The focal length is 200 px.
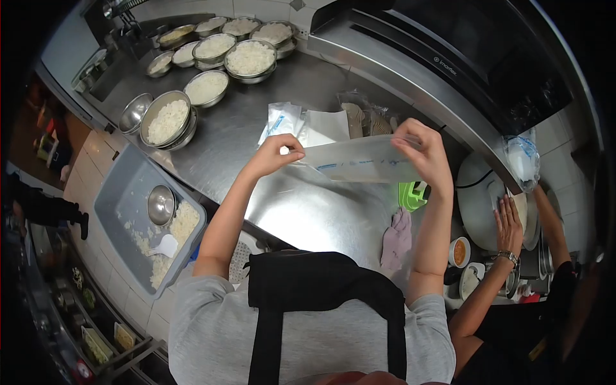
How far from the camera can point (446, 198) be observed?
0.245 meters

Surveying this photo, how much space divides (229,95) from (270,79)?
0.694 feet

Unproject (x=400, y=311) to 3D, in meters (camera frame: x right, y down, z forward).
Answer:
(0.132, 0.159, 0.227)

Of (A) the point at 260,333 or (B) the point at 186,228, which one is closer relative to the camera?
(A) the point at 260,333

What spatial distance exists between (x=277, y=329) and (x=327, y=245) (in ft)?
1.137

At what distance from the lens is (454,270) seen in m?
0.505

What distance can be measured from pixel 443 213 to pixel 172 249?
0.812 m

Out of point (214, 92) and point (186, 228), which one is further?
point (186, 228)

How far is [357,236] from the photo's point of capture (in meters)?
0.525

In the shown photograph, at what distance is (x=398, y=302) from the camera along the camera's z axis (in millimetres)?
242

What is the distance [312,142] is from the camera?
0.562 m

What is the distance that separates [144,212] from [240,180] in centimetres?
74.4

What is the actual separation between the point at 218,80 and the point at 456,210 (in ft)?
3.132

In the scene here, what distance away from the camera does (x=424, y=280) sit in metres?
0.305

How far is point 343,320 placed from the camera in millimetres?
201

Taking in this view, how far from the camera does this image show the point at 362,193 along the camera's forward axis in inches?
22.19

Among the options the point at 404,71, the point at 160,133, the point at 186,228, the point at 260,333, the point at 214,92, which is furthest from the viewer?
the point at 186,228

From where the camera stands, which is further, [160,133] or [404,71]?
[160,133]

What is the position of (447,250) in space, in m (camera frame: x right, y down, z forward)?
(0.258, 0.092, 0.289)

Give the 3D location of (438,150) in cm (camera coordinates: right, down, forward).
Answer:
(17.9, -6.9, 22.4)

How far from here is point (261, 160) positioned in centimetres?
35.0

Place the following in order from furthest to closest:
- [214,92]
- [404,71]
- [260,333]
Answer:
[214,92] > [404,71] > [260,333]

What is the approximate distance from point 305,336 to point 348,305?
0.072 metres
